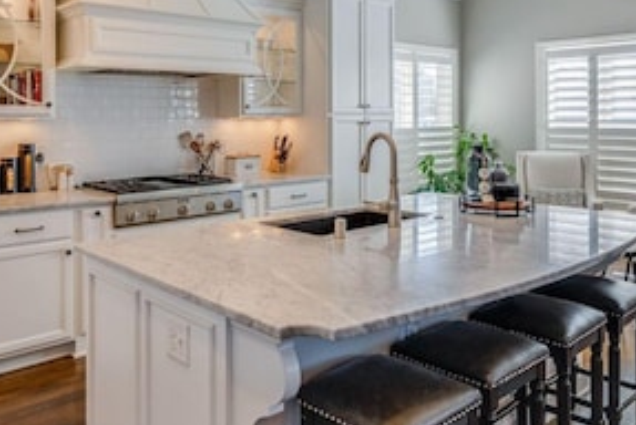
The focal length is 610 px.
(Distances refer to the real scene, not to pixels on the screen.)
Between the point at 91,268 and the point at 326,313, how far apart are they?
1.12 meters

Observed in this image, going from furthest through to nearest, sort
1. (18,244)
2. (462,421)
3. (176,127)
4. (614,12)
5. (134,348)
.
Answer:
1. (614,12)
2. (176,127)
3. (18,244)
4. (134,348)
5. (462,421)

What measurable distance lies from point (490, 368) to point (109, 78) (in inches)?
128

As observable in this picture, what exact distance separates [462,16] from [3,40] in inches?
191

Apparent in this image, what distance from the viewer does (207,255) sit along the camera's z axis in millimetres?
2072

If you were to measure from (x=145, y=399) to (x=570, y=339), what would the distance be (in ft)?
4.63

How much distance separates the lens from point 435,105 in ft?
21.2

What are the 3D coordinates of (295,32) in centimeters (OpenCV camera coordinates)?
(-18, -146, 475)

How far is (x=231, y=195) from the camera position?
410 cm

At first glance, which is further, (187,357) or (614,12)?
(614,12)

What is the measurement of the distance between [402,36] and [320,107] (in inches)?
70.6

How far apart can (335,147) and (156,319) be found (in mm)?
3041

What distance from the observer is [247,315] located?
150 cm

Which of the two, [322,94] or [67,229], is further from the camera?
[322,94]

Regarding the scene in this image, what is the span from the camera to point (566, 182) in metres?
5.47

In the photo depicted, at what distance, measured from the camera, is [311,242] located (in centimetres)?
226

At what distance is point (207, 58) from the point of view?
3950mm

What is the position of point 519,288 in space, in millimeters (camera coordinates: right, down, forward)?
(561, 202, 1740)

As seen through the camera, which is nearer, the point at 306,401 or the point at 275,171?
the point at 306,401

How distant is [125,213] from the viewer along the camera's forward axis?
3.54 metres

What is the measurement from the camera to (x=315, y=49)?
470 centimetres

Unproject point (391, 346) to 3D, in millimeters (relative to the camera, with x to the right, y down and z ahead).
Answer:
(237, 420, 2048)

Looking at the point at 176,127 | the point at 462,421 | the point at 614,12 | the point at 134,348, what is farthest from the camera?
the point at 614,12
